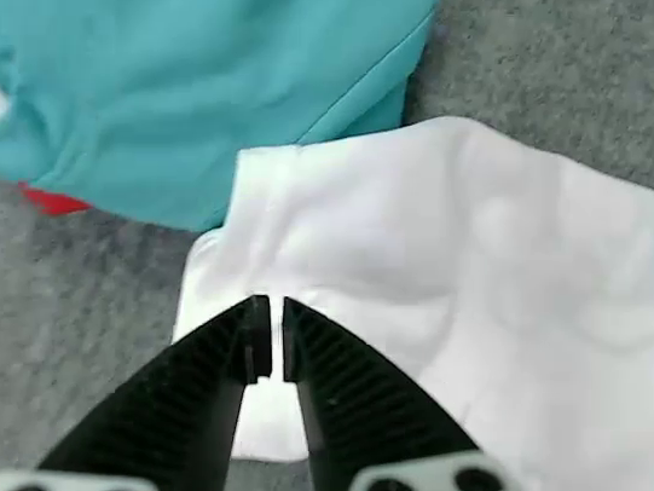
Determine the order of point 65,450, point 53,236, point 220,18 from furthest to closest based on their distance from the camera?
point 53,236 > point 220,18 > point 65,450

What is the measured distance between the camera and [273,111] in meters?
0.187

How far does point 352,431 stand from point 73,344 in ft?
0.504

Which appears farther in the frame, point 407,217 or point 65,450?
point 407,217

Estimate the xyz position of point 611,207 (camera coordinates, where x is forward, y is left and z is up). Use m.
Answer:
(0.236, -0.117, 0.016)

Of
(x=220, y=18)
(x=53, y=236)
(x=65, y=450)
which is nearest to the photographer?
(x=65, y=450)

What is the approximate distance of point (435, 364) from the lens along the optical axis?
220 millimetres

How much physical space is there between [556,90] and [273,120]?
0.408 ft

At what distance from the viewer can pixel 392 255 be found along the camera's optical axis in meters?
0.214

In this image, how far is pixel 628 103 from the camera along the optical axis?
0.239 m

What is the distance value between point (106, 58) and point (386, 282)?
0.126 meters

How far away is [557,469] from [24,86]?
0.237m

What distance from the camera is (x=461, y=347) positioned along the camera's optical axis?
0.222m

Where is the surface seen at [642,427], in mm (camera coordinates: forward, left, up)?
(232, -126, -73)

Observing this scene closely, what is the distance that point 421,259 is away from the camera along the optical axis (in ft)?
0.714

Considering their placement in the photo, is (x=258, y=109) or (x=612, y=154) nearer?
(x=258, y=109)

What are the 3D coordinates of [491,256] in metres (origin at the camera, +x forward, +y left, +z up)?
(0.226, -0.066, -0.004)

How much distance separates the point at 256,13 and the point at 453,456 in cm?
14.2

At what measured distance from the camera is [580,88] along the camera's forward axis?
0.236 meters

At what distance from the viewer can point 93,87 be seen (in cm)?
16.7

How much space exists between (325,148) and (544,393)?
0.130 metres

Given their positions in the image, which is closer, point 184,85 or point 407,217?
point 184,85

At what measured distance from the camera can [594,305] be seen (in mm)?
232
